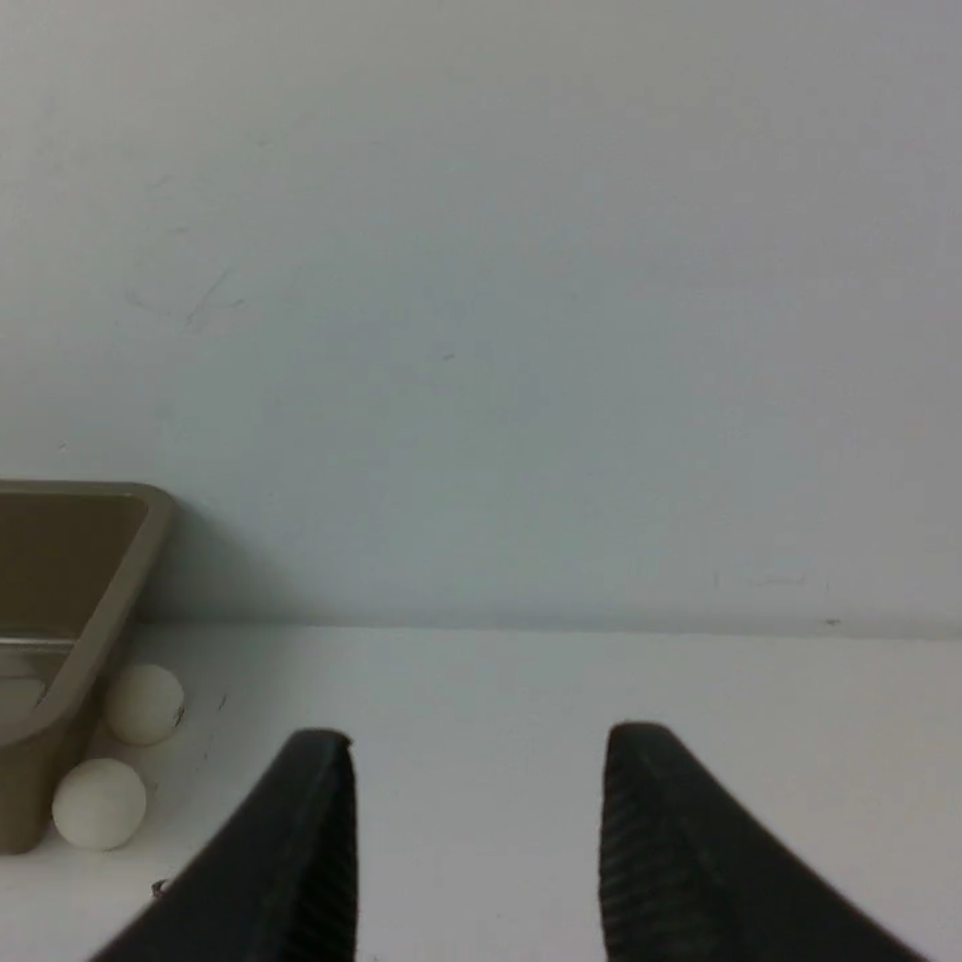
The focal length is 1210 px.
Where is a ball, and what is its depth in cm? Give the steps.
Location: (99, 792)
Edge pixels: (52, 805), (146, 805)
Apparent size = 146 - 52 = 94 px
Real size ≈ 3.9 cm
Distance = focal length * real size / apparent size = 1210 * 3.9 / 94 = 50.2 cm
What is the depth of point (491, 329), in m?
0.618
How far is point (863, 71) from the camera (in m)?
0.550
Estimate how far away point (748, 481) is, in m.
0.656
